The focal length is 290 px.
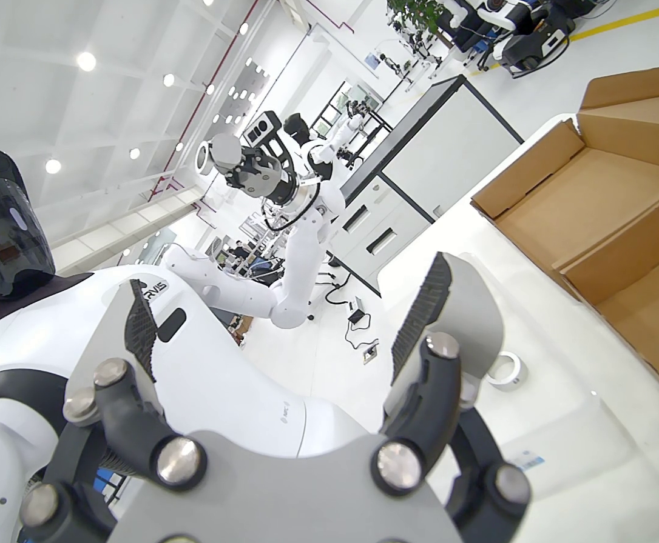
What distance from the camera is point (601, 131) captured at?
49.2cm

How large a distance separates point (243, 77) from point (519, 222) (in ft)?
20.509

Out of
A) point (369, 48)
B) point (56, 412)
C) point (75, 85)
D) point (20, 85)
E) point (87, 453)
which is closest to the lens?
point (87, 453)

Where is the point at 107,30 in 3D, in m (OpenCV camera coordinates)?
(-2.590, -2.846, 2.903)

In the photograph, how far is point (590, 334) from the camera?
1.168 feet

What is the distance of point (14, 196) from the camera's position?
358 millimetres

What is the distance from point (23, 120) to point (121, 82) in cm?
134.6

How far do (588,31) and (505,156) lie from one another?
2.727 m

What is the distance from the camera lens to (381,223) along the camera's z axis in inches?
42.42

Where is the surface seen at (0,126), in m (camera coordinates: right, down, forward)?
(-3.514, -1.563, 2.497)

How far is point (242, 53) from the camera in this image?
16.519 ft

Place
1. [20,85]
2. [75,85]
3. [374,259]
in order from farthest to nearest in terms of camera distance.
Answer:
1. [75,85]
2. [20,85]
3. [374,259]

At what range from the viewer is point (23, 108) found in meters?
2.603

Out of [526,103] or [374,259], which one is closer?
[374,259]

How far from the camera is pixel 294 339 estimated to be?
10.894ft

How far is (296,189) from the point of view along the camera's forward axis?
1.677 feet

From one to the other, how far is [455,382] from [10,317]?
0.509 metres

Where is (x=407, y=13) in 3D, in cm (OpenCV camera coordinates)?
(98.1, -323.7, 354.7)

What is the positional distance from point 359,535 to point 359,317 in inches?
85.39

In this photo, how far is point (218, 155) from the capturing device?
407 millimetres

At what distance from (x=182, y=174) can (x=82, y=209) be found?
2029 mm

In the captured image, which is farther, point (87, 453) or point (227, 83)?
point (227, 83)
